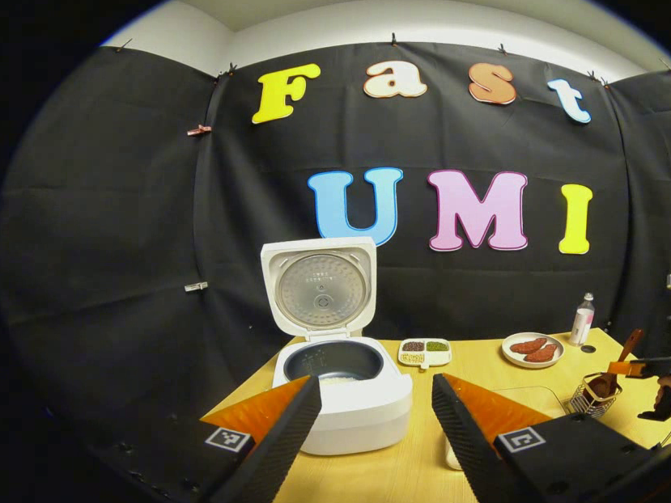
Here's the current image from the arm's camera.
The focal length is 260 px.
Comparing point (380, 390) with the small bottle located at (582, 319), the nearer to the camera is point (380, 390).
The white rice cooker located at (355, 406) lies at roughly 301 mm from the camera.
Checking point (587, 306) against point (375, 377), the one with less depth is point (375, 377).
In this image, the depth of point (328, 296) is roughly 573 mm.
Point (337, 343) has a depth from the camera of 561 mm.
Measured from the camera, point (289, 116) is 892 mm away.
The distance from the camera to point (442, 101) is 747 mm.
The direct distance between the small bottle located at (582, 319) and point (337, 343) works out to 752 mm.
